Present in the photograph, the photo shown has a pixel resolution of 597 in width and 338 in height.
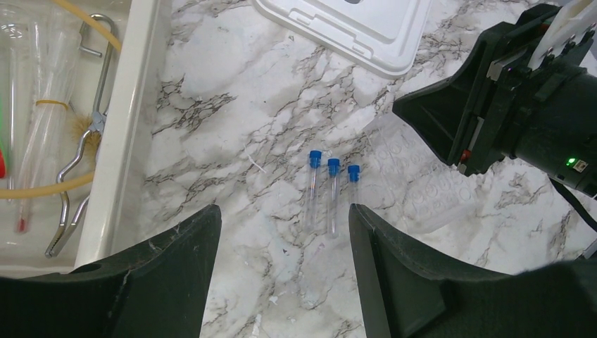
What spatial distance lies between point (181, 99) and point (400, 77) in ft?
0.861

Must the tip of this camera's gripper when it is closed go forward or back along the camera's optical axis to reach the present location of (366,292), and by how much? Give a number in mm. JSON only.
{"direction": "back", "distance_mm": 33}

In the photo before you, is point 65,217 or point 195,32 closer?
point 65,217

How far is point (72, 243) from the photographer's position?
0.830 ft

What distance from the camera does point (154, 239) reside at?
3.87 inches

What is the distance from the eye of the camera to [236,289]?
0.287 m

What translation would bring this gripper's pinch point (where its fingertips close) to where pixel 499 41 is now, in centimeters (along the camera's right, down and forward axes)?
(11.4, -8.9, 1.3)

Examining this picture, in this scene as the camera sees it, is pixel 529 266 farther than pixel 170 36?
Yes

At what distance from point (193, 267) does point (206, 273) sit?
17 millimetres

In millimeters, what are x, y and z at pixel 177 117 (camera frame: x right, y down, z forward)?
(-125, -55, 308)

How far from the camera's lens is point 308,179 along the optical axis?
326 mm

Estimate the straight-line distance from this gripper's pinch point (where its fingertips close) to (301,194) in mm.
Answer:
173

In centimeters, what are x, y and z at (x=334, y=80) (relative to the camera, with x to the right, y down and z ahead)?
(3.9, -10.9, 36.1)

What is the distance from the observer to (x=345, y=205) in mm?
331

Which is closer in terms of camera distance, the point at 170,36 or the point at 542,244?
the point at 170,36

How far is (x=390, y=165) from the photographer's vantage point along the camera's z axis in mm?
354

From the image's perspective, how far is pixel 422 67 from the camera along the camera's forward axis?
0.397 meters

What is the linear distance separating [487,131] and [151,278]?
0.638 feet

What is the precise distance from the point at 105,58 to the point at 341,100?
247mm

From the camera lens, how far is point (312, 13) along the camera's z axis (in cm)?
35.8

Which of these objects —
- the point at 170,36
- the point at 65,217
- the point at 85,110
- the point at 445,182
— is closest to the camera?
the point at 65,217

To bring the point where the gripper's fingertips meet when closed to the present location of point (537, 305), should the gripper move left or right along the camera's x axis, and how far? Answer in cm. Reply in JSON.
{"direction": "right", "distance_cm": 3.8}

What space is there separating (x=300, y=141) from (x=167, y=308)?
0.261 metres

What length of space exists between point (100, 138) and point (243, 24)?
19.6cm

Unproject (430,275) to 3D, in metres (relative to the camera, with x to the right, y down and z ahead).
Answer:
(0.027, 0.022, 0.064)

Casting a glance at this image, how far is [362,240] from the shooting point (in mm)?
122

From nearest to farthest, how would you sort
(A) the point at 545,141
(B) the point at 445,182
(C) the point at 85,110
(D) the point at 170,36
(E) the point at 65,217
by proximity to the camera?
1. (A) the point at 545,141
2. (E) the point at 65,217
3. (C) the point at 85,110
4. (D) the point at 170,36
5. (B) the point at 445,182
